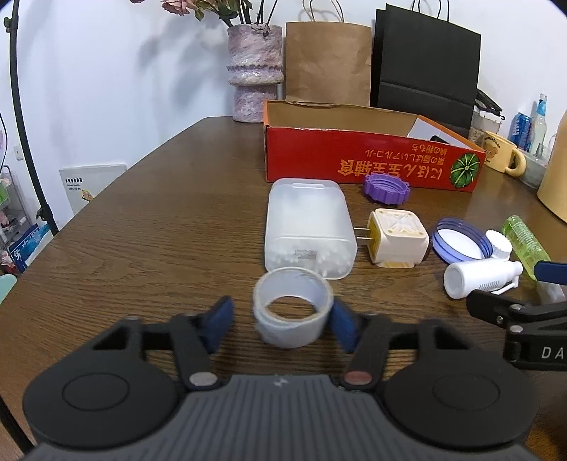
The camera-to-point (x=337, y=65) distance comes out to 20.2 inches.
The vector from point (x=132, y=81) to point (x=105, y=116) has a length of 7.0 inches.
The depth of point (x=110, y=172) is 32.3 inches.
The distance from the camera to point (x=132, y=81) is 24.7 inches.
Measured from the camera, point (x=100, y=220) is 9.9 inches away.
